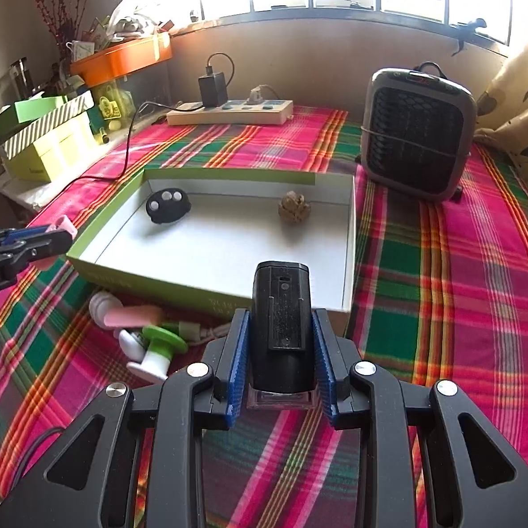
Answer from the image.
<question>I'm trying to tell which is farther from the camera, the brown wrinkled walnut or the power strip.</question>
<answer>The power strip</answer>
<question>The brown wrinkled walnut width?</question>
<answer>Roughly 2.7 cm</answer>
